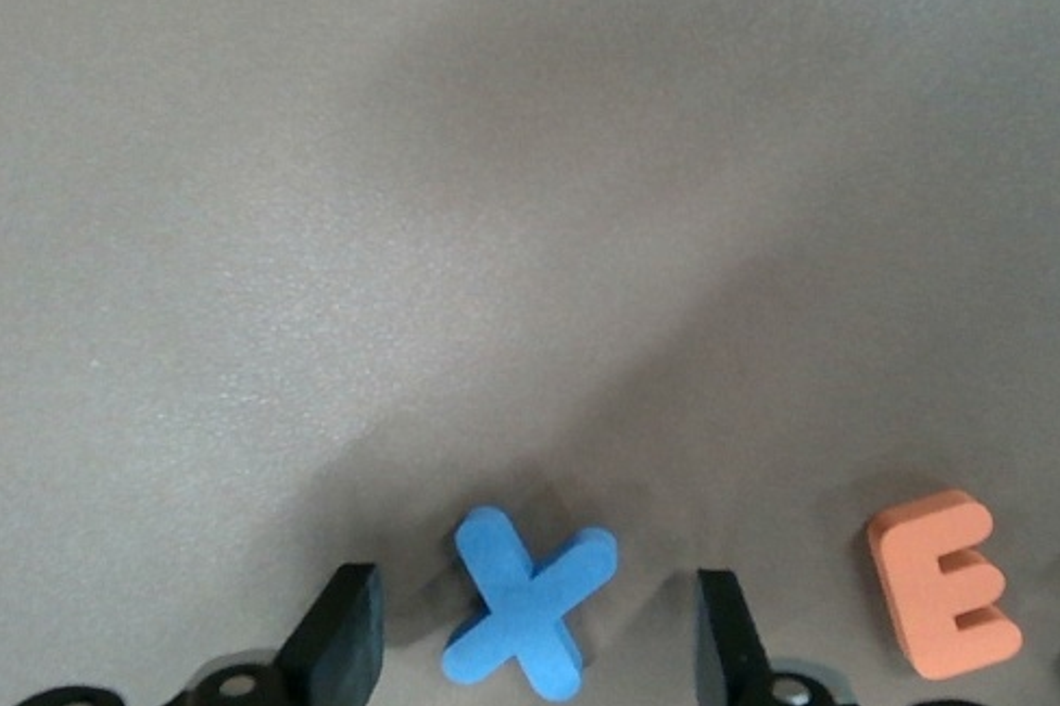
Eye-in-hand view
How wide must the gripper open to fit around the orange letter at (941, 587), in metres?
My estimate is 0.021m.
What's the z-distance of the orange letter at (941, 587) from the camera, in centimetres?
About 15.2cm.
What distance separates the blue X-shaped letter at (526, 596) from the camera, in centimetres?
About 15.3cm.
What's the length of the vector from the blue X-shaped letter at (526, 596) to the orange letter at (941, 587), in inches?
Somewhere around 3.0in.
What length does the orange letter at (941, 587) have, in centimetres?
3.3cm end to end.
